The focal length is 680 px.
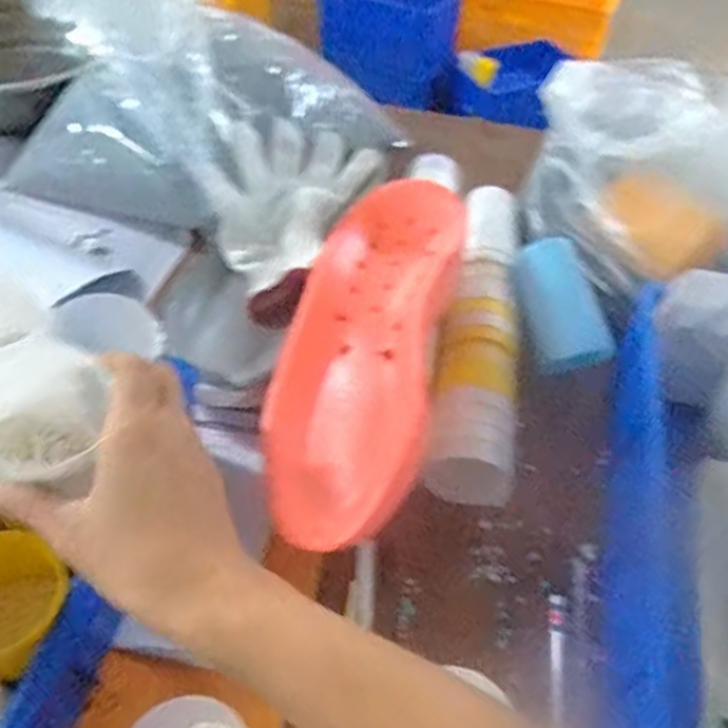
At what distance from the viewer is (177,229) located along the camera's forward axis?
0.69 metres

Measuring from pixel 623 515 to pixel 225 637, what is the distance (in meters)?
0.33

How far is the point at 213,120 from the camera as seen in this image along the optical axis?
58.9 cm

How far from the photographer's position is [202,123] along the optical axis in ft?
1.94

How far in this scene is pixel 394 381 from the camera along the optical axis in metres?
0.47

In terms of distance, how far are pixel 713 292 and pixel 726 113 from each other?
0.13 metres

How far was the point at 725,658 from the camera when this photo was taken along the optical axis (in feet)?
1.20

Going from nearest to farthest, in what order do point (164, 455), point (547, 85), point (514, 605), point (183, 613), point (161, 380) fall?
point (183, 613) < point (164, 455) < point (161, 380) < point (514, 605) < point (547, 85)

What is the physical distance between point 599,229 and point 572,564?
321 millimetres

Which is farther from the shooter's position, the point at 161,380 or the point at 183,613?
the point at 161,380

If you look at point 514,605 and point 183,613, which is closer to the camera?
point 183,613

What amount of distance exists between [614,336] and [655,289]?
5.3 cm

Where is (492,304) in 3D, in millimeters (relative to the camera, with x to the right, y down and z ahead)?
(107, -50, 569)

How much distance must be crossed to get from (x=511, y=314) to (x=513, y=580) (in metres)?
0.22

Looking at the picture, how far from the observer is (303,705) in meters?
0.25

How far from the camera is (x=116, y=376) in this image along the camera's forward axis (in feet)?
1.04

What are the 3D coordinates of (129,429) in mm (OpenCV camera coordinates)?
(-101, 28, 293)

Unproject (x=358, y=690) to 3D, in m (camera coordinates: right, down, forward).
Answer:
(-0.002, 0.120, 0.249)

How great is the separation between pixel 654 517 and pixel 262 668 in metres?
0.33

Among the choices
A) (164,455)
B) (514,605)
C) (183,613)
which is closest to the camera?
(183,613)

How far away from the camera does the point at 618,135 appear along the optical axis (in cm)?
56.3

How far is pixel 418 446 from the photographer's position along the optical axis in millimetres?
424

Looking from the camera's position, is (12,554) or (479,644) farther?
(479,644)
